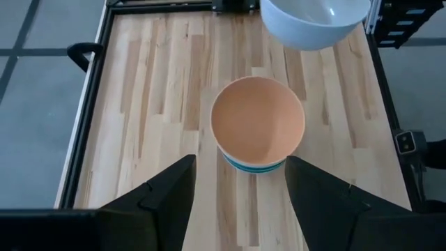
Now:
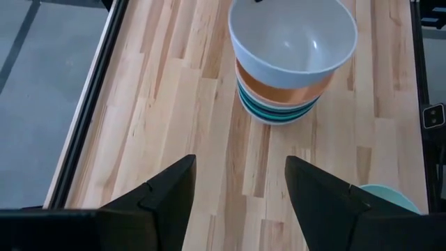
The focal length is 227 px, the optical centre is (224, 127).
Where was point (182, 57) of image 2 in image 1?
[161, 113]
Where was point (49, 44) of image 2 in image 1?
[30, 96]
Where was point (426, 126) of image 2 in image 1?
[401, 151]
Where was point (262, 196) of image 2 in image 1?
[257, 244]
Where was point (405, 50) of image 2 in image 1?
[370, 79]
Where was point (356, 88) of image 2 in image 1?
[331, 122]
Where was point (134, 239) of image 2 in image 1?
on the gripper
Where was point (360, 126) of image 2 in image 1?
[341, 159]
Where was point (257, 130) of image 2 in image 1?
[243, 179]
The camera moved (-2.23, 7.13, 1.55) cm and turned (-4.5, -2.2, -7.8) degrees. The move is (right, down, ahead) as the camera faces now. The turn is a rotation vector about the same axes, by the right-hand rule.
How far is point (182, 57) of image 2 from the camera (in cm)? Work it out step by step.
Same point in image 1: (161, 113)
Lens distortion: small
Corrected for the turn = (161, 113) rotated by (4.5, 2.2, 7.8) degrees = (173, 87)
Shift in y = 87 − 57 = 30 px
Pixels from centre = 87 − 127 = -40 px
Depth = (focal length × move down − pixels from centre × move ahead) / shift = (227 × 7.13 − (-40) × 1.55) / 30 = (1618.51 − (-62)) / 30 = 1680.51 / 30 = 56.0 cm
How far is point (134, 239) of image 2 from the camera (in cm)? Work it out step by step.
Same point in image 1: it moves with the camera, so can't triangulate
Estimated depth ≈ 5.0 cm
